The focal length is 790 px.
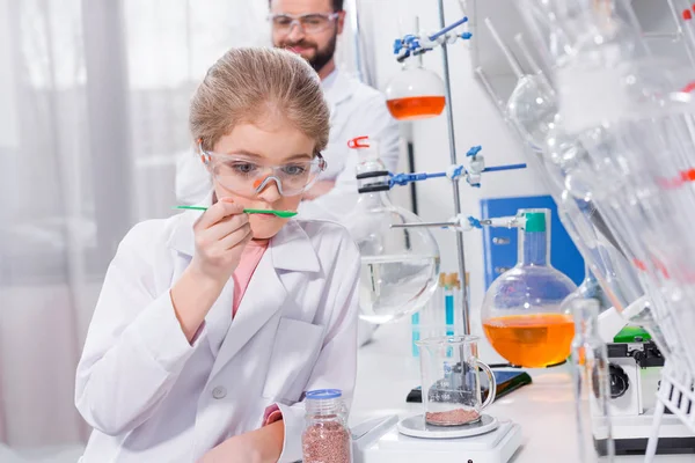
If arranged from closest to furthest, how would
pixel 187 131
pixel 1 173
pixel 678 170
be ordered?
pixel 678 170
pixel 1 173
pixel 187 131

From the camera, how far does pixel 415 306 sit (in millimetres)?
1602

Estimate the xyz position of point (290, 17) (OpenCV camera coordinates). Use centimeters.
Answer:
(-19, -71, 264)

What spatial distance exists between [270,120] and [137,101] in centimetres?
133

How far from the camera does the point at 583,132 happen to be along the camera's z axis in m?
0.59

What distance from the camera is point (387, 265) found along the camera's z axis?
1604 mm

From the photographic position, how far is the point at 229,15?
2.78 m

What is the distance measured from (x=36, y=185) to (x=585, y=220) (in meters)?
1.75

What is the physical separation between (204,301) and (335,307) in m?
0.29

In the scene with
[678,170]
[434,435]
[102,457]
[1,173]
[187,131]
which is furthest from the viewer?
[187,131]

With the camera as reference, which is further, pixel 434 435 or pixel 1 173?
pixel 1 173

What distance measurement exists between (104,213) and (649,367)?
65.4 inches

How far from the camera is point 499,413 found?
1325mm

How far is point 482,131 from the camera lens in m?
2.73

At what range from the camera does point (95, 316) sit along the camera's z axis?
48.3 inches

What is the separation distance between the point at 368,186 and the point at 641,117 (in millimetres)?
1071

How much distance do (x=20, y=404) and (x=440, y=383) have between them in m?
1.43

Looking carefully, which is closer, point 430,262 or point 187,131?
point 430,262

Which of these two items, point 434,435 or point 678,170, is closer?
point 678,170

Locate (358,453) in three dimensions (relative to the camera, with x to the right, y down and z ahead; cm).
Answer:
(1, 29, 105)

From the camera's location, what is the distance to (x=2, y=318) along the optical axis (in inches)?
81.9

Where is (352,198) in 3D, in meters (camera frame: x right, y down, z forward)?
(0.02, -0.10, 2.29)

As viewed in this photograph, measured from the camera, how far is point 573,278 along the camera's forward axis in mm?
2320
